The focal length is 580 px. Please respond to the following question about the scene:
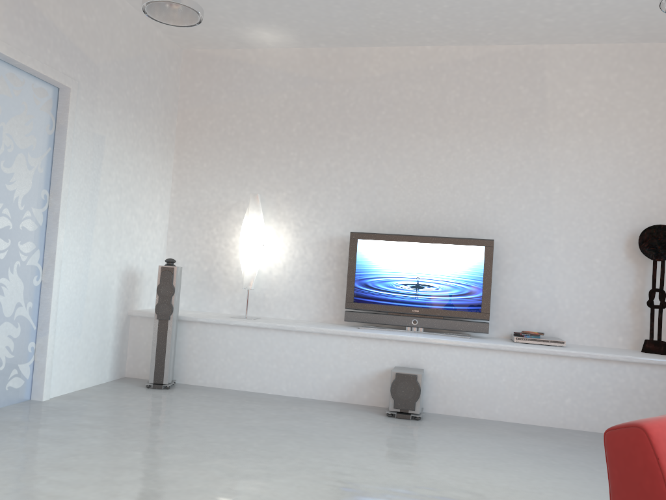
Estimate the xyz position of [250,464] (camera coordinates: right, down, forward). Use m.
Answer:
(-0.48, 1.25, 3.37)

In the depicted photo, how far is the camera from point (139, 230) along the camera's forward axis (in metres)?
5.73

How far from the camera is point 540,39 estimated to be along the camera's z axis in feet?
18.0

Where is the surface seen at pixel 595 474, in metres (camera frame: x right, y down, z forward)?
(1.65, 1.41, 3.63)

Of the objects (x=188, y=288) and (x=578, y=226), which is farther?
(x=188, y=288)

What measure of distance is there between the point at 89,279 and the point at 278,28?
2.96m

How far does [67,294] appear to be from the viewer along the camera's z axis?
472 cm

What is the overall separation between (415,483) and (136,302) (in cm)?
358

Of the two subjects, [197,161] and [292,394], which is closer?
[292,394]

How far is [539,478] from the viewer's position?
3.49 m

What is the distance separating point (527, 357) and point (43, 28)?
4.61m

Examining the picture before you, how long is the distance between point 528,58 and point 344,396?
367 centimetres

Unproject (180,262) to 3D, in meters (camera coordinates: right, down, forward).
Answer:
(-1.65, 0.14, 6.24)

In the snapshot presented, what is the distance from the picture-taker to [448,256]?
542 cm

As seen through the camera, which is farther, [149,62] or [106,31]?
[149,62]

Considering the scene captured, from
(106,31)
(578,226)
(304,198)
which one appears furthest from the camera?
(304,198)

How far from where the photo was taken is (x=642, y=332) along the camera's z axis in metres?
5.26

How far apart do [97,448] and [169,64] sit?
4139mm

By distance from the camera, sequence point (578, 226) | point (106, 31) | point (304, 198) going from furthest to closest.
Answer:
point (304, 198)
point (578, 226)
point (106, 31)

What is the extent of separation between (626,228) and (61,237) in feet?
16.2

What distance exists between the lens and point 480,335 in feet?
18.2

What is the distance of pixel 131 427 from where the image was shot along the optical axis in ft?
13.0

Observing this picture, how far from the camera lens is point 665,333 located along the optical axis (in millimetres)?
5223
